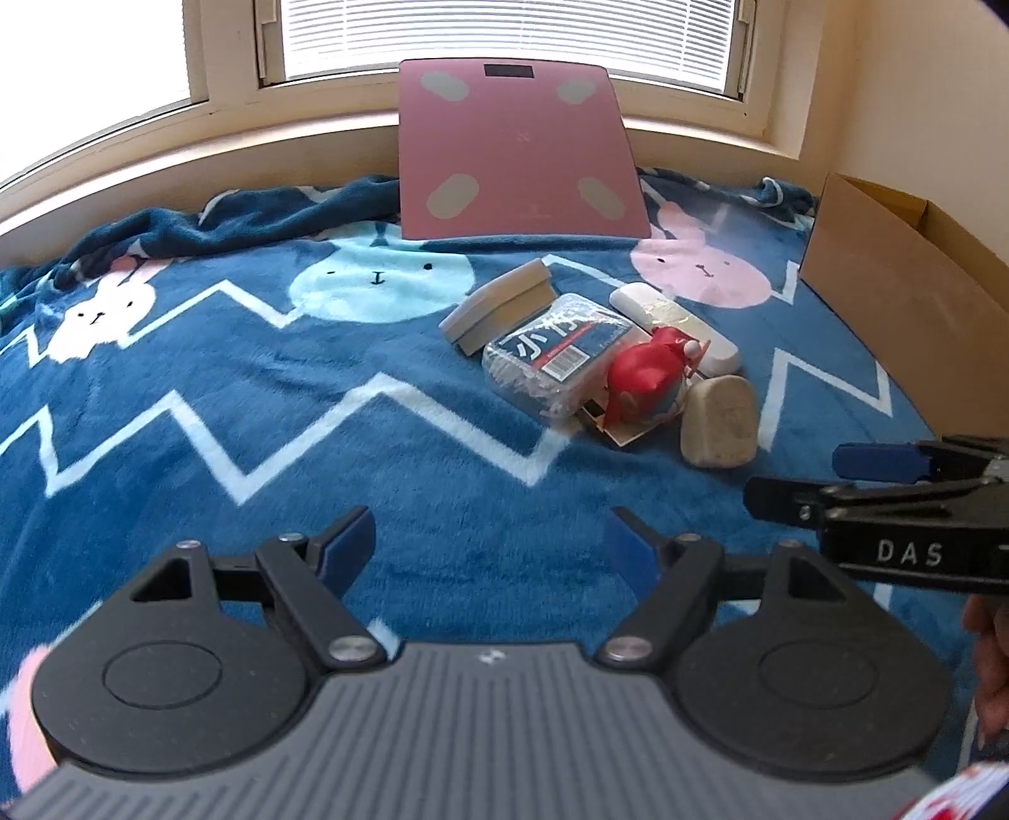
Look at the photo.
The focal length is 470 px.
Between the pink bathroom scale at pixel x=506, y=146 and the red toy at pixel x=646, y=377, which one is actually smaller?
the red toy
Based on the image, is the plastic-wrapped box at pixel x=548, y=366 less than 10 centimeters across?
yep
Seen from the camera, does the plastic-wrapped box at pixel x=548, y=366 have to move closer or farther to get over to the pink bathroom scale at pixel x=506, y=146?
farther
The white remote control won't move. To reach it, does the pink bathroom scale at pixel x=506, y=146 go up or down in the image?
down
